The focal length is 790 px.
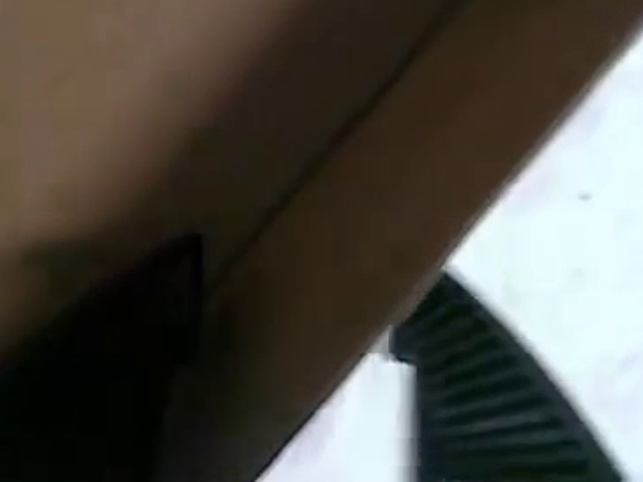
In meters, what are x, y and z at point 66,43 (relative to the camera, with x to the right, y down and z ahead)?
(-0.040, -0.031, 0.120)

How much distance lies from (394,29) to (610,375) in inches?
3.01

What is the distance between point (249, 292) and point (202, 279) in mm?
11

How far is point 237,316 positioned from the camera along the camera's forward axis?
0.12 meters

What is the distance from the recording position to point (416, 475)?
0.09 m

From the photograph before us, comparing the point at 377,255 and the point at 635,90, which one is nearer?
the point at 377,255

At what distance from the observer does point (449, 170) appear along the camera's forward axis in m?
0.10

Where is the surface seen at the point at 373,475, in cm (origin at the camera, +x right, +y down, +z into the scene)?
(0.9, 4.2, 14.9)

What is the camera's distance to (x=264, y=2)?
12.5cm

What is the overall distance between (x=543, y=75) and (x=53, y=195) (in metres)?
0.08

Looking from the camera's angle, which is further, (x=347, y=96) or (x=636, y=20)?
(x=347, y=96)

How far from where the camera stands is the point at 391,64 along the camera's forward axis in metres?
0.13

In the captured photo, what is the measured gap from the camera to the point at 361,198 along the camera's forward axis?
0.368 feet

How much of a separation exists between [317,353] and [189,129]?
49mm

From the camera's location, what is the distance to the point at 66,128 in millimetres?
122

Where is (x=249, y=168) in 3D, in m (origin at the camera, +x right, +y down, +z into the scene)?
(-0.012, -0.012, 0.129)

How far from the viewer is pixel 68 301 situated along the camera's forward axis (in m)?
0.13

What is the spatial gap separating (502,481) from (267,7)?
0.08m

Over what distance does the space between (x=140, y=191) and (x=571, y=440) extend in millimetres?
72

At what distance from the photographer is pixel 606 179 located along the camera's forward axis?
0.15m

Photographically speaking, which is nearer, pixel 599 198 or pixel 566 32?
pixel 566 32
